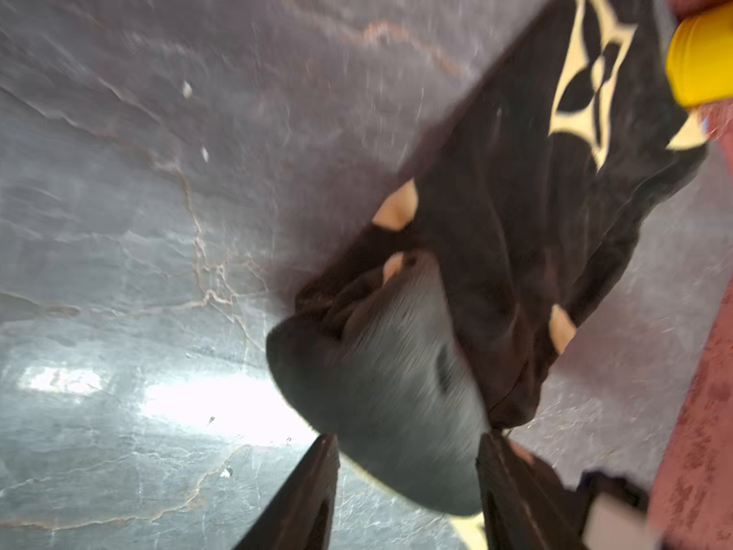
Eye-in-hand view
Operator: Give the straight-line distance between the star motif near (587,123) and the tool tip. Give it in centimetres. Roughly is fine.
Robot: Roughly 33 cm
